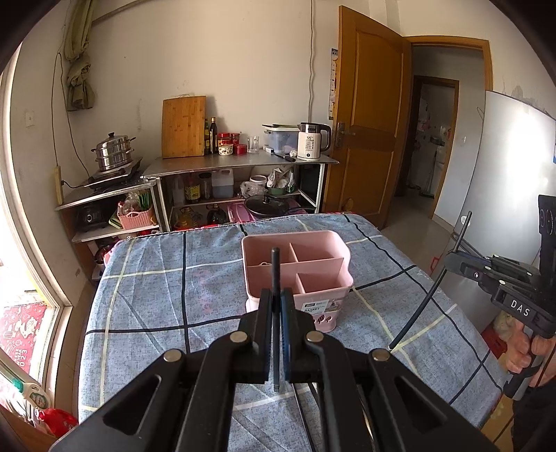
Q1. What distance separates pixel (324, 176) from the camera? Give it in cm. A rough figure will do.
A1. roughly 147 cm

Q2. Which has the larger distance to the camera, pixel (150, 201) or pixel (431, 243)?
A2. pixel (431, 243)

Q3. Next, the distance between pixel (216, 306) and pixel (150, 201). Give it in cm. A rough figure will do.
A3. roughly 100 cm

